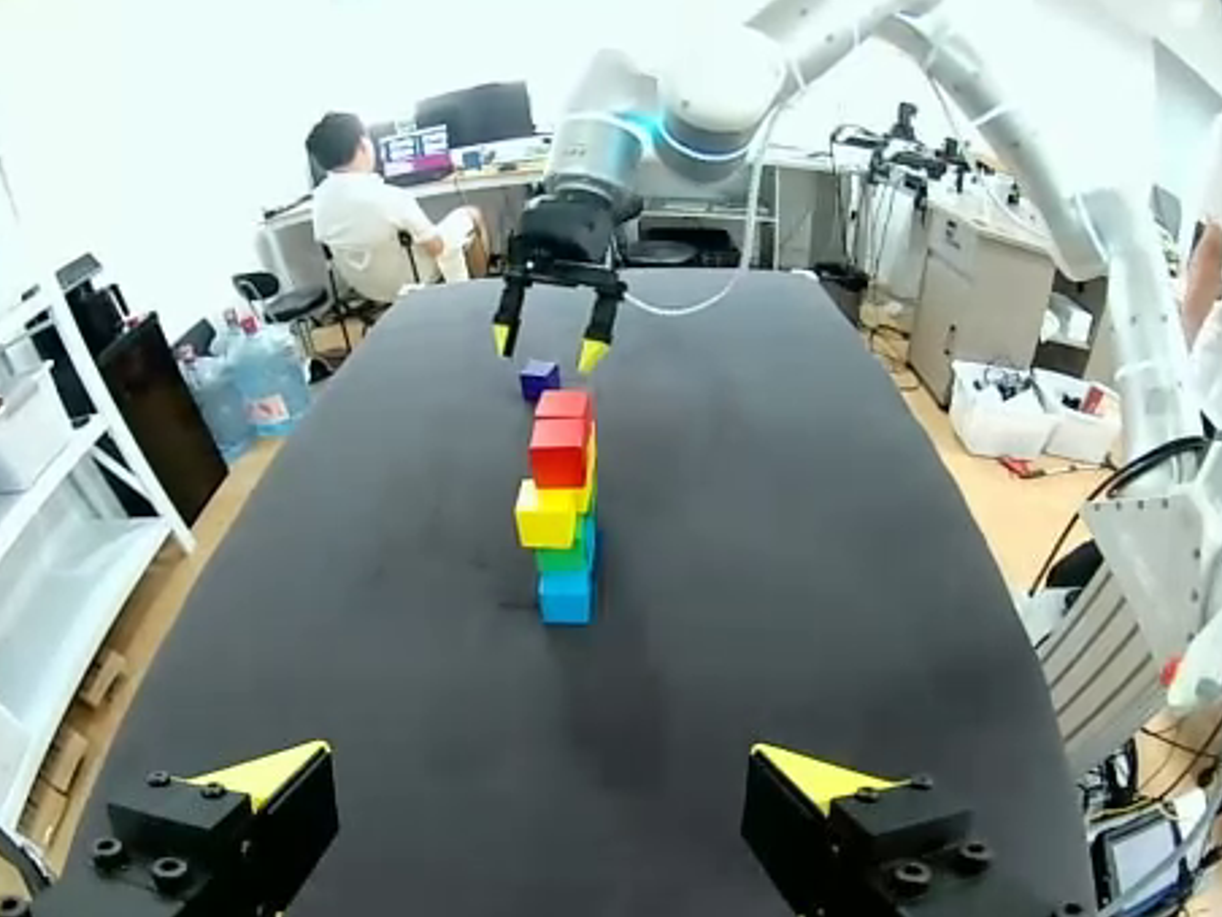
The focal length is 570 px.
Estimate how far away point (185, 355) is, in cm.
176.1
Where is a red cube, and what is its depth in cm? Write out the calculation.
Location: (560, 439)
Edges: (560, 420), (560, 488)
Apparent span = 488 − 420 = 68 px
True span ≈ 4.0 cm
Distance from the camera = focal length × true span / apparent span = 570 × 4.0 / 68 = 33.5 cm
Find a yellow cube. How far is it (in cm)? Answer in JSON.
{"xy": [544, 512], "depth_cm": 32.7}
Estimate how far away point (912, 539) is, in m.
0.383
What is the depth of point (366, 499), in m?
0.498
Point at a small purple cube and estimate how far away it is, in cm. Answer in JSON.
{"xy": [531, 371], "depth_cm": 56.2}
